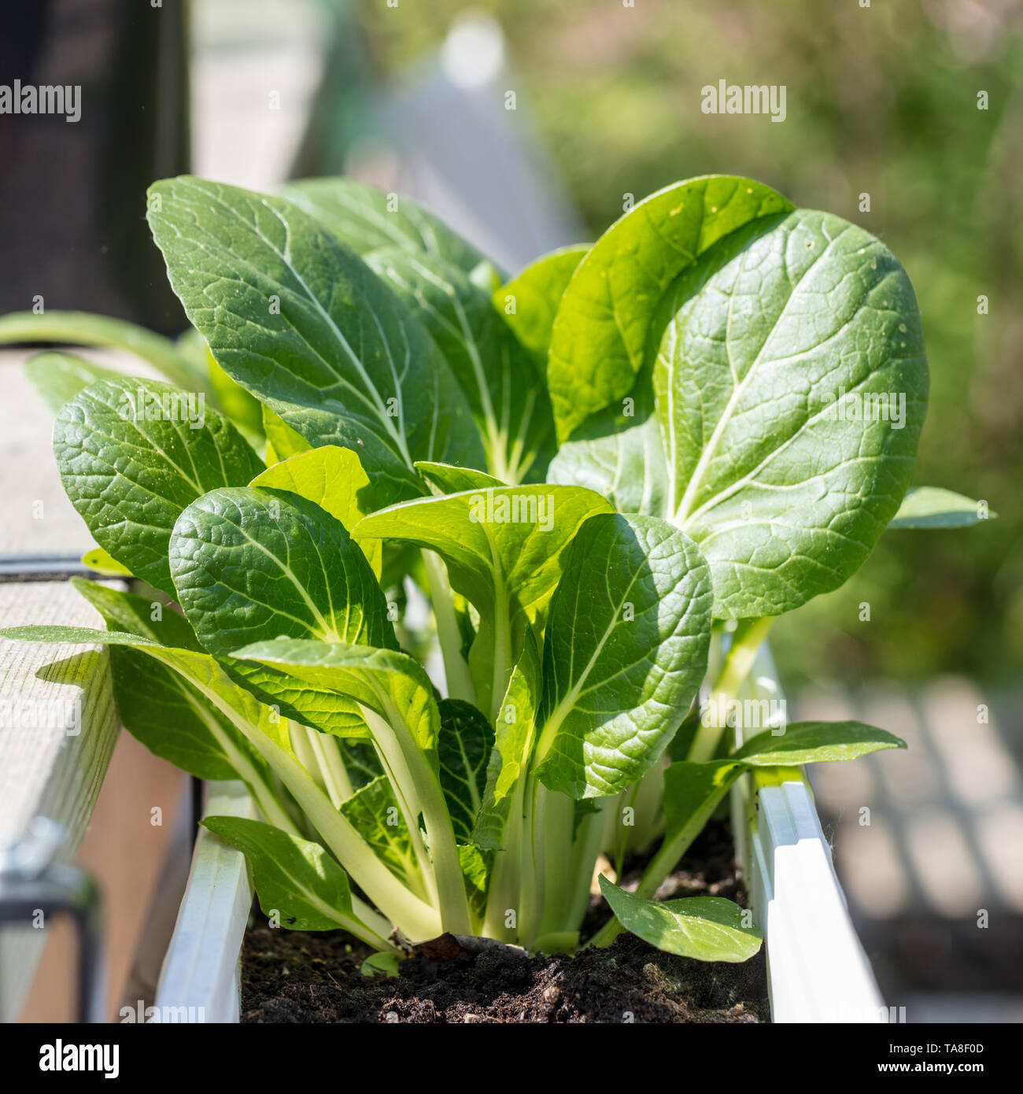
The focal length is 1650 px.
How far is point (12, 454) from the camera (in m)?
0.626
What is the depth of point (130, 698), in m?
0.483
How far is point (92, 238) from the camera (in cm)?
68.1
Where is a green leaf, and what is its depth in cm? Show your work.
Location: (789, 407)
Edges: (770, 614), (806, 210)
Size in the image = √((806 - 770)² + (614 - 210)²) = 406 px
Physical size ≈ 11.4 cm
Depth = focal length × physical size / size in the image = 1650 × 11.4 / 406 = 46.3 cm
